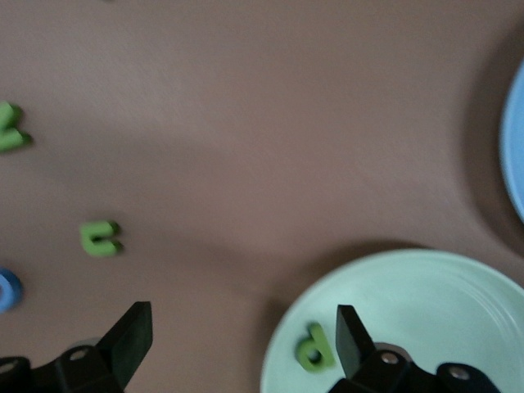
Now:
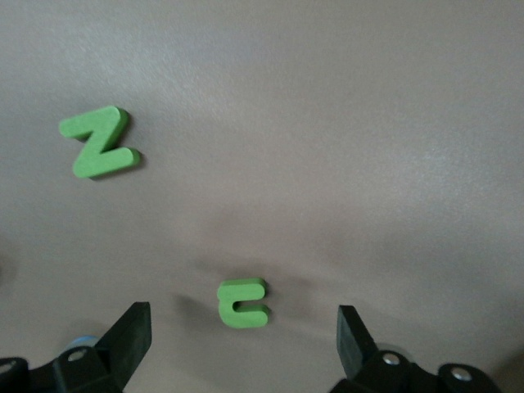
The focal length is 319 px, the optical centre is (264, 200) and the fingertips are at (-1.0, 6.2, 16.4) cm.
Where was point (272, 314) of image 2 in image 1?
[122, 247]
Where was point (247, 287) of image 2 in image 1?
[100, 227]
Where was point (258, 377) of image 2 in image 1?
[114, 295]
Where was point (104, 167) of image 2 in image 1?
[0, 146]
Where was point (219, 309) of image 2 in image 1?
[82, 243]
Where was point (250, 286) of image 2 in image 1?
[102, 225]
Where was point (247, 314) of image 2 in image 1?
[102, 246]
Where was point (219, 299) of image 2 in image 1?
[81, 235]
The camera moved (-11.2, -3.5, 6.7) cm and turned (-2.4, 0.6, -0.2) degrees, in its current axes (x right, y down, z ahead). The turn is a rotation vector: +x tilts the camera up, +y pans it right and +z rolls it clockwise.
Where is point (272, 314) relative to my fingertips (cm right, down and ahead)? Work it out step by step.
In image 1: (122, 247)
Lens distortion: small
Corrected for the turn = (122, 247) rotated by (2.4, -0.6, 0.2) degrees = (119, 233)
Parallax in x = 119 - 272 = -153 px
Pixels from centre = 119 - 264 = -145 px
Depth = (focal length × move right - pixels from centre × move ahead) / parallax = (319 × (-11.2) - (-145) × 6.7) / (-153) = (-3572.8 - (-971.5)) / (-153) = -2601.3 / (-153) = 17.0 cm
Right of the camera = (x - centre x) × depth / focal length = (272 - 264) × 17.0 / 319 = 0.4 cm
Down from the camera = (y - centre y) × depth / focal length = (314 - 200) × 17.0 / 319 = 6.1 cm
Offset = (right, down, depth) - fingertips = (0.4, 6.1, 17.0) - (-1.0, 6.2, 16.4) = (1.4, -0.1, 0.6) cm
Between the fingers? maybe
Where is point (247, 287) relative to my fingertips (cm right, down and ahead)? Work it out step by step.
In image 1: (100, 227)
Lens distortion: small
Corrected for the turn = (100, 227) rotated by (2.4, -0.6, 0.2) degrees = (96, 213)
Parallax in x = 96 - 247 = -151 px
Pixels from centre = 96 - 264 = -168 px
Depth = (focal length × move right - pixels from centre × move ahead) / parallax = (319 × (-11.2) - (-168) × 6.7) / (-151) = (-3572.8 - (-1125.6)) / (-151) = -2447.2 / (-151) = 16.2 cm
Right of the camera = (x - centre x) × depth / focal length = (247 - 264) × 16.2 / 319 = -0.9 cm
Down from the camera = (y - centre y) × depth / focal length = (287 - 200) × 16.2 / 319 = 4.4 cm
Offset = (right, down, depth) - fingertips = (-0.9, 4.4, 16.2) - (-1.0, 6.2, 16.4) = (0.1, -1.8, -0.2) cm
Between the fingers? maybe
